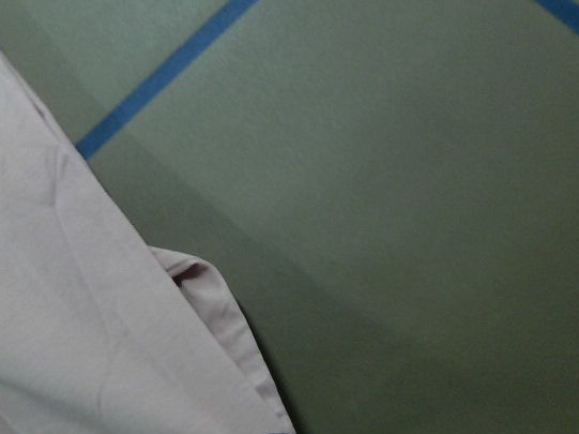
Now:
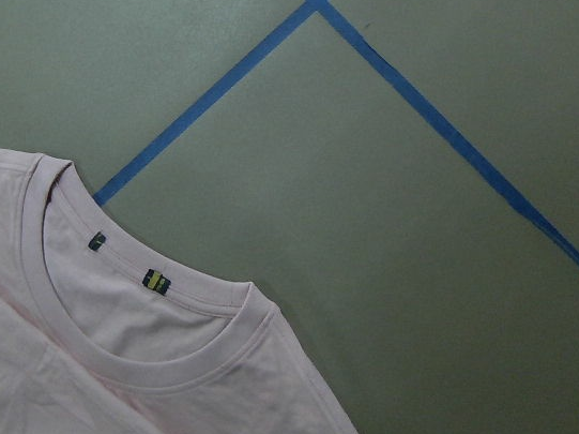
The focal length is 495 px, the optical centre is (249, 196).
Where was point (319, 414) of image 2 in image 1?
out of view
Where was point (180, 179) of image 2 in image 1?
[181, 141]
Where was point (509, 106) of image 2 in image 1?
out of view
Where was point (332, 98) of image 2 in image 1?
[417, 6]
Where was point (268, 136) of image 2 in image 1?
[317, 69]
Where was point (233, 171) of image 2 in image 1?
[265, 126]
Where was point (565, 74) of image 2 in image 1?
out of view
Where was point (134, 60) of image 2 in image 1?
out of view
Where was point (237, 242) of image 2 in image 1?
[273, 236]
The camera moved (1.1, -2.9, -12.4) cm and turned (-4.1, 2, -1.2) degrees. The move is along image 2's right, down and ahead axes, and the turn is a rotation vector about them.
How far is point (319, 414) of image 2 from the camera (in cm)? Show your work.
Match in image 1: out of view, so can't triangulate
Estimated depth ≈ 31.0 cm
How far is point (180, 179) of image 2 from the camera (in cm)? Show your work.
Match in image 1: (181, 141)
Lens distortion: small
Without the rotation = (181, 141) rotated by (4.1, -2, 1.2) degrees = (164, 103)
Parallax in y = 103 − 179 = -76 px
Pixels from centre = 103 − 196 = -93 px
Depth = (focal length × move down − pixels from centre × move ahead) ÷ parallax = (495 × (-2.9) − (-93) × (-12.4)) ÷ (-76) = (-1435.5 − 1153.2) ÷ (-76) = -2588.7 ÷ (-76) = 34.1 cm
